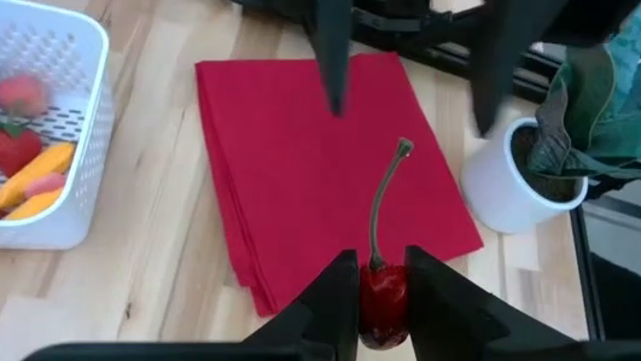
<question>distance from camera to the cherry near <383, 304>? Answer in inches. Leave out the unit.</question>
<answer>3.6</answer>
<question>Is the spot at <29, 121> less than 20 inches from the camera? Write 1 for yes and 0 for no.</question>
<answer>1</answer>
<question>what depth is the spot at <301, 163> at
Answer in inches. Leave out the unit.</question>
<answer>13.9</answer>
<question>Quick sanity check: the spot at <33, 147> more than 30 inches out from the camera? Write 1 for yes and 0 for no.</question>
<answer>0</answer>
